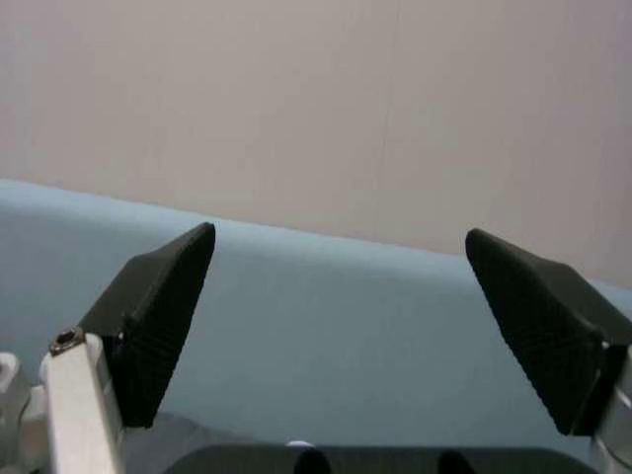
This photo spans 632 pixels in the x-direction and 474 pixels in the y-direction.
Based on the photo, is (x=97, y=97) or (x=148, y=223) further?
(x=97, y=97)

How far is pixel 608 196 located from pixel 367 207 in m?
0.591

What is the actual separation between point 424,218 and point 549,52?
0.404 m

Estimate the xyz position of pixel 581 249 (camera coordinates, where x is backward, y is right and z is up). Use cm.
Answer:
(-81.5, 68.8, -2.0)

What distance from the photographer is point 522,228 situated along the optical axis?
0.821 m

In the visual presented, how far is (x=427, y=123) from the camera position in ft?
2.613

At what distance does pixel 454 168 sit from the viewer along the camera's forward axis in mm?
810

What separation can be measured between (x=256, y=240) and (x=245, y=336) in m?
0.083

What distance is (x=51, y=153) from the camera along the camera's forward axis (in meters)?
0.849

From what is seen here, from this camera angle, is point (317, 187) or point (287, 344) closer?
point (287, 344)

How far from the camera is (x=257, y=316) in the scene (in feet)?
1.186

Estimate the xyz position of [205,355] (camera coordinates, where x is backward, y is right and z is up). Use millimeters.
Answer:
(-370, -124, -102)

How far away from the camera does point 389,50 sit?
77.2cm

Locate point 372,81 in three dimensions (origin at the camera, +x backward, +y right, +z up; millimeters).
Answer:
(-786, 146, 290)

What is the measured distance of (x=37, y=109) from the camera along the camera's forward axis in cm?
83.6

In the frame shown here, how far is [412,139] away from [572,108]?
1.248ft

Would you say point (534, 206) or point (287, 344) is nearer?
point (287, 344)

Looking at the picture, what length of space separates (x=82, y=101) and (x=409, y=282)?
90.4cm

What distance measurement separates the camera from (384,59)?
776 mm

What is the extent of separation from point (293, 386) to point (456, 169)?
0.637 m

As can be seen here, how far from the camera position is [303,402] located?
38.9 centimetres
